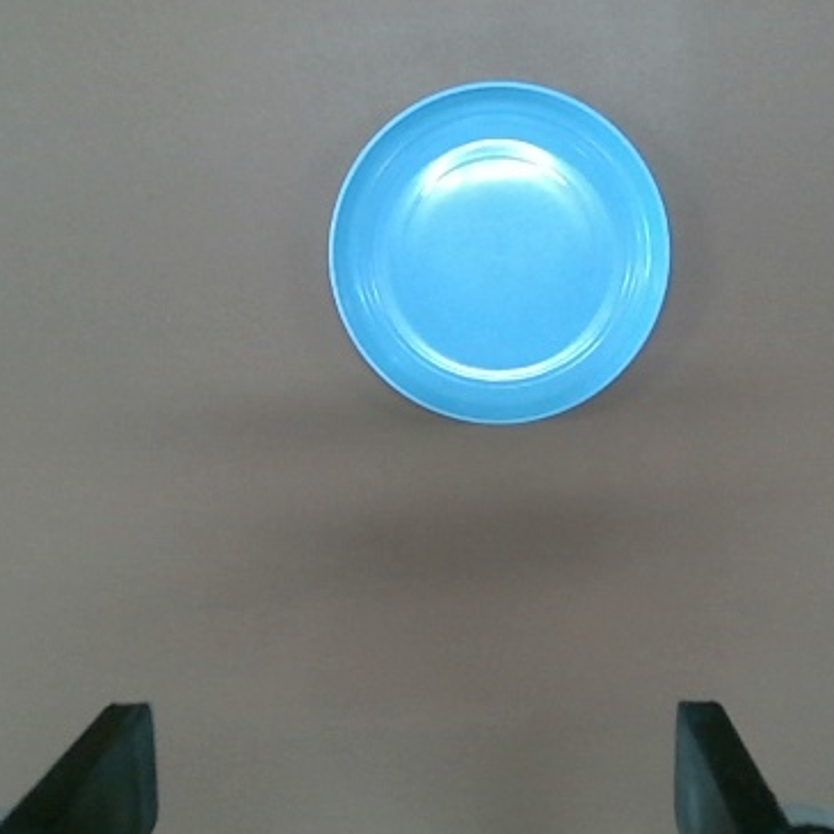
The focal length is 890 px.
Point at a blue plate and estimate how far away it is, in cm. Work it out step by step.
Location: (499, 238)
Endpoints: (379, 132), (618, 371)
Span in the image = sqrt((618 - 379)**2 + (371 - 132)**2) = 338 px
Physical span ~ 19.6 cm
Depth = focal length * physical span / span in the image = 890 * 19.6 / 338 = 51.6 cm
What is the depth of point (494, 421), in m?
0.531
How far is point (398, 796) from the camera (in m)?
0.608
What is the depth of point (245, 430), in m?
0.557
